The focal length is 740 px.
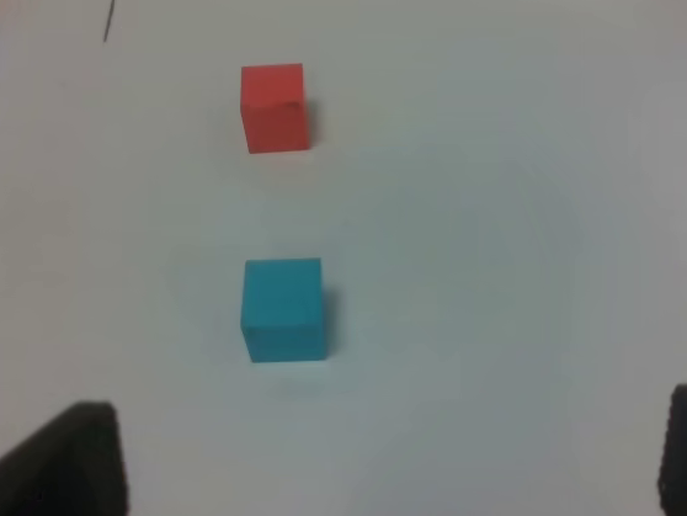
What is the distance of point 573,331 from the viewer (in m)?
0.387

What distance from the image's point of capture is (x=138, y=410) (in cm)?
37.7

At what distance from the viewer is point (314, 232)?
441 mm

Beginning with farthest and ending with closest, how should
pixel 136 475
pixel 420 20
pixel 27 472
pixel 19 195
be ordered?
pixel 420 20, pixel 19 195, pixel 136 475, pixel 27 472

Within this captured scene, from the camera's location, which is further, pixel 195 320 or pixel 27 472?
pixel 195 320

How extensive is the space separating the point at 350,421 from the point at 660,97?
11.98 inches

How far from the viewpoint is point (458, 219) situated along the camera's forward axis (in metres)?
0.439

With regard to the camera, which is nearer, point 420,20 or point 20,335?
point 20,335

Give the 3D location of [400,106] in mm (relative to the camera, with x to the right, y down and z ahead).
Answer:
(39, -103, 503)

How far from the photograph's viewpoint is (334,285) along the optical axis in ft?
1.365

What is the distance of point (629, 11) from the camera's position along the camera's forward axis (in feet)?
1.801

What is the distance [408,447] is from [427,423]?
0.052 feet

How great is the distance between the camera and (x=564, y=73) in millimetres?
512

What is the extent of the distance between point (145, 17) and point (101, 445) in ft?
1.745

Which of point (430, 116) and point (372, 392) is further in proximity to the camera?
point (430, 116)

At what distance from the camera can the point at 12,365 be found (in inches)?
15.71

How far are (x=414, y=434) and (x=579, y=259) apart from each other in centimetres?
14.1

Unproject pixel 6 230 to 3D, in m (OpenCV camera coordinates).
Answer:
(-0.204, -0.017, 0.458)

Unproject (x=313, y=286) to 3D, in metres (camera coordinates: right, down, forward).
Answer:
(-0.015, 0.014, 0.373)

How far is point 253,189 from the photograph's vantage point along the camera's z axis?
466mm

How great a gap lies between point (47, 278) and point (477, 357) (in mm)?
248

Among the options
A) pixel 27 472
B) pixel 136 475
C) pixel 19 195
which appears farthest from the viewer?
pixel 19 195

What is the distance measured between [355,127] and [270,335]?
18.3 centimetres
